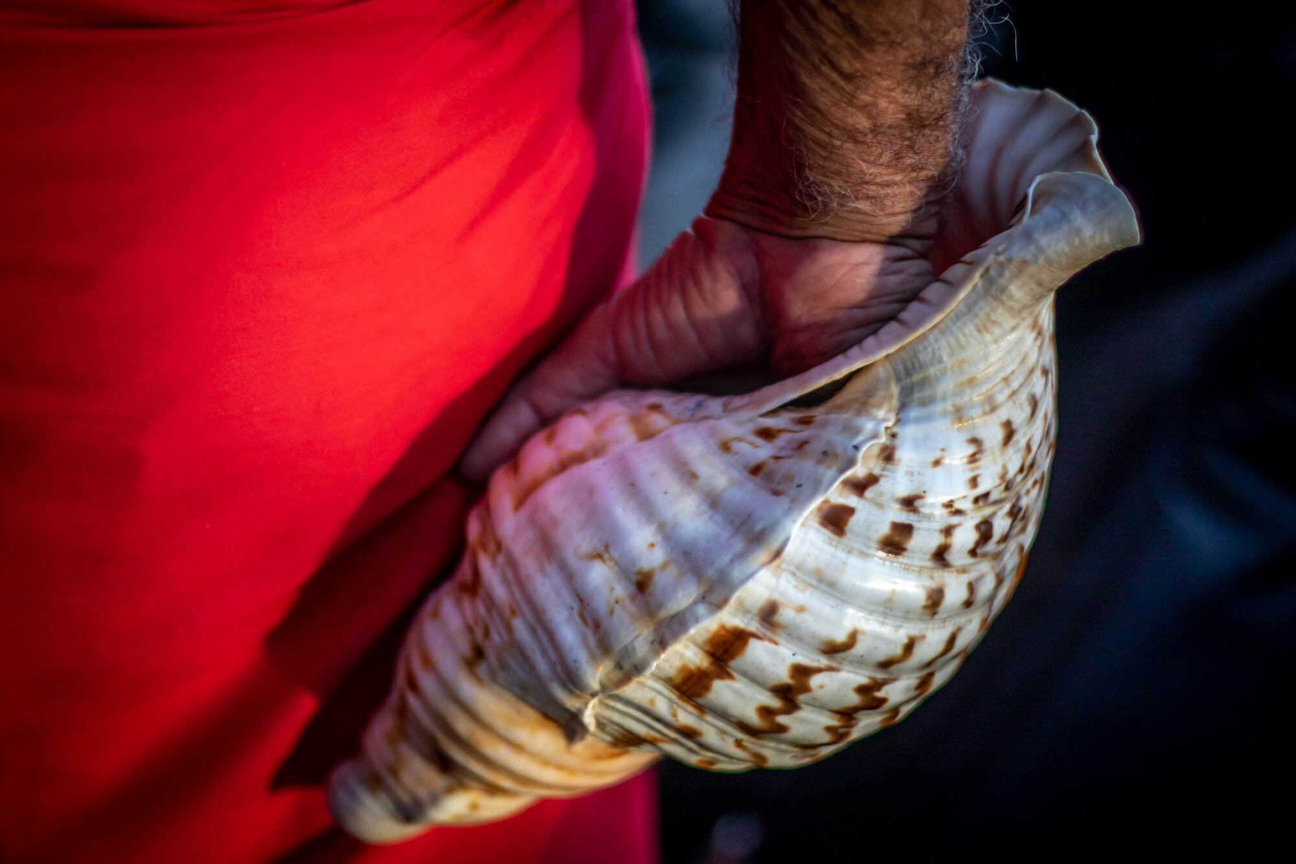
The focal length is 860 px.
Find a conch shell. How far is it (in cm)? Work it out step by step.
Pixel: (757, 529)
Edges: (374, 840), (1133, 225)
Size in the image = √((1133 - 374)² + (840 - 225)²) = 977 px
Physical size ≈ 33.0 cm
Depth = focal length × physical size / size in the image = 860 × 33.0 / 977 = 29.0 cm
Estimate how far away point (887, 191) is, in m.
0.30
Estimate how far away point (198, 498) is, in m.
0.31
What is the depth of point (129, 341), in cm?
28.0
